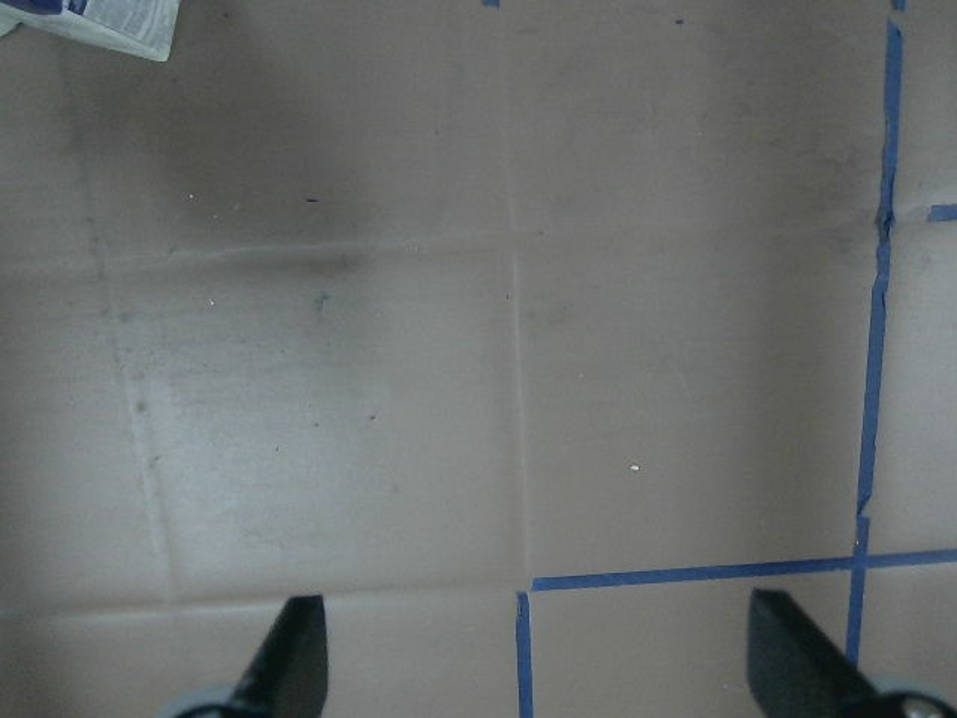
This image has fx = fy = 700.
**To point the jaws dead-on at the milk at pixel (105,23), how much should they move horizontally and vertically in the gripper frame?
A) 196 mm left and 201 mm down B) 196 mm left and 201 mm up C) 196 mm right and 201 mm up D) 196 mm right and 201 mm down**
B

**How far forward, along the gripper's axis, is the milk at pixel (105,23) from the tips of the jaws?
A) 1389 mm B) 728 mm C) 200 mm D) 381 mm**
C

